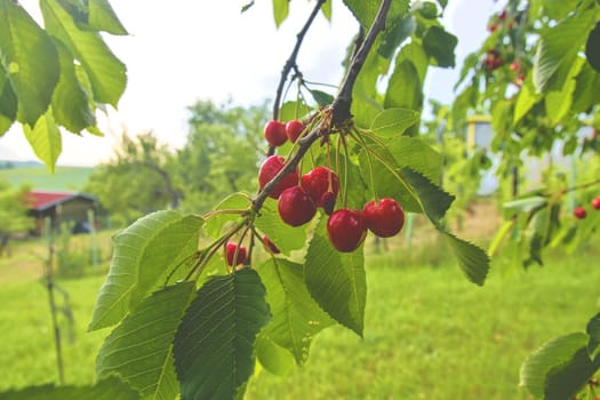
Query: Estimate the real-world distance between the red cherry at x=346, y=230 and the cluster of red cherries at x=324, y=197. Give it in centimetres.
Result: I'd say 3 centimetres.
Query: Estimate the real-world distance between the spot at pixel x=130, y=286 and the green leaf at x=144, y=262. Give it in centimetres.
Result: I'd say 2 centimetres.
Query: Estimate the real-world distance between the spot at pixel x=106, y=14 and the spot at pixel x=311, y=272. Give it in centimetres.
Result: I'd say 22 centimetres.
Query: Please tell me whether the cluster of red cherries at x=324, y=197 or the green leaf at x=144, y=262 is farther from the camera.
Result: Farther: the cluster of red cherries
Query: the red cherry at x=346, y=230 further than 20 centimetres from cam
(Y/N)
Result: Y
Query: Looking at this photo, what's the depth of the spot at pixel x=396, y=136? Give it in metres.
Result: Estimated at 0.40 metres.
